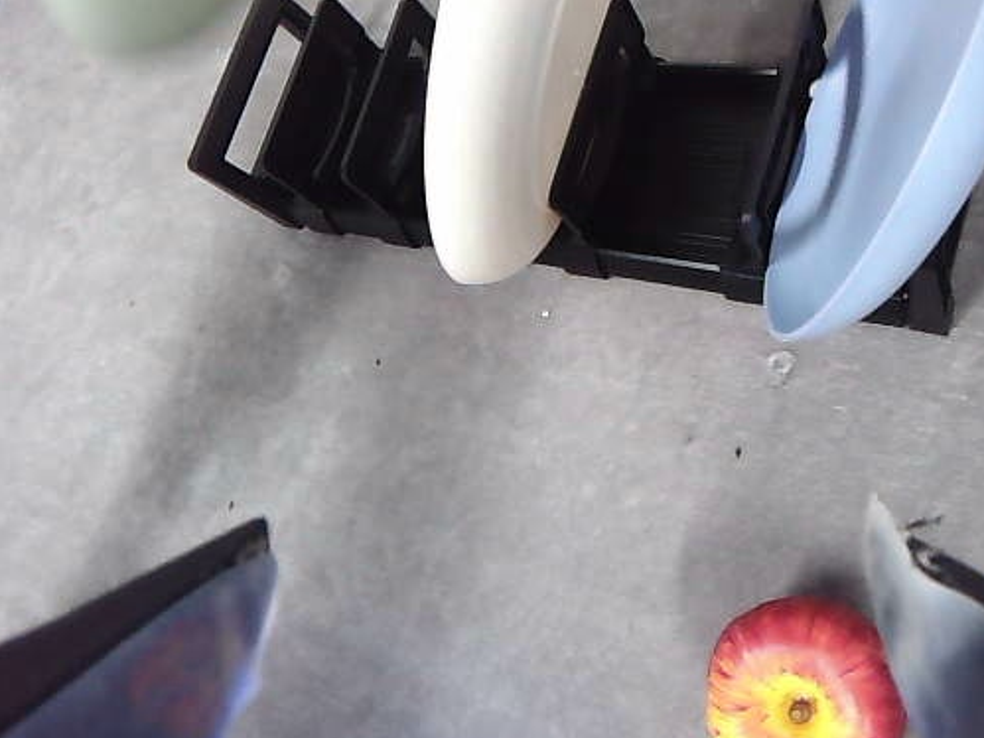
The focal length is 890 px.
(1) Relative to my fingertips, how far to the side is the apple near (805, 709)? Reply in plain English.
Solution: Close to 79 mm right.
(2) From the tips of the fingers, how far forward along the approach axis is the apple near (805, 709)? Reply in plain English.
Solution: Around 131 mm to go.
